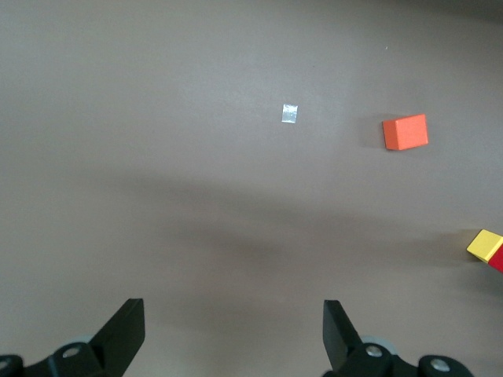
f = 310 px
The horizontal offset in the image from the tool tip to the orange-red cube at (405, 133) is 253mm to the right.
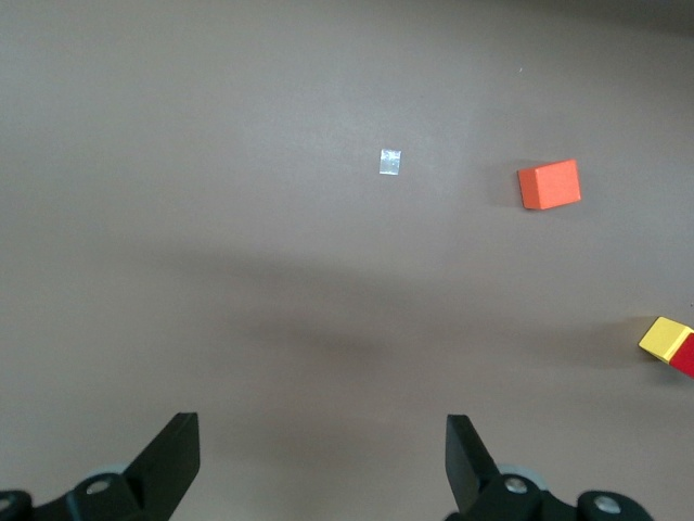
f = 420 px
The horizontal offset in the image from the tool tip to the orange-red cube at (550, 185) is 243mm to the right.
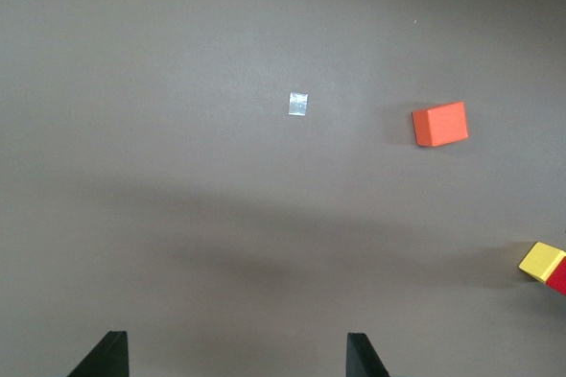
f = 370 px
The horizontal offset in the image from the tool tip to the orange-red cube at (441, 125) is 245mm to the right.
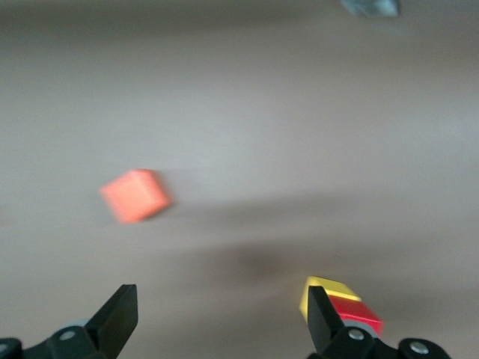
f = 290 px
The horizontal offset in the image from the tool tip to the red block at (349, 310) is 130mm to the right.
